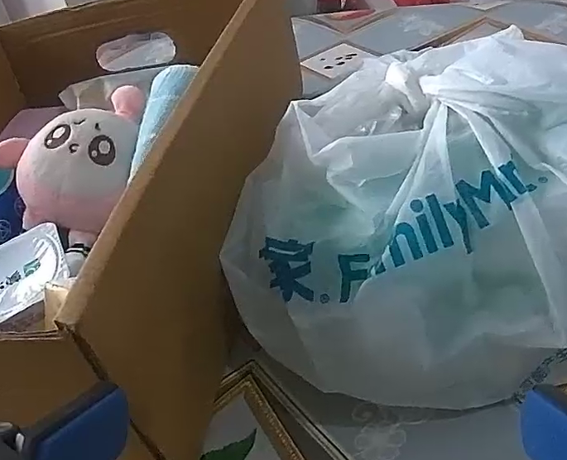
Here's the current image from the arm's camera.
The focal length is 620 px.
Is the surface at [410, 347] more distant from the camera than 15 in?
Nope
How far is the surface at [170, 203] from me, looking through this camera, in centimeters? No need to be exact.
26 cm
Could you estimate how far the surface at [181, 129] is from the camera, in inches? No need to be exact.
11 in
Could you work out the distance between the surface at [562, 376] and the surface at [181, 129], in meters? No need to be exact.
0.20 m
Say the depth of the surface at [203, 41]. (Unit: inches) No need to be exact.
19 in
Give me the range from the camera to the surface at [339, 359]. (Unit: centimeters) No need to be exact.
24 cm
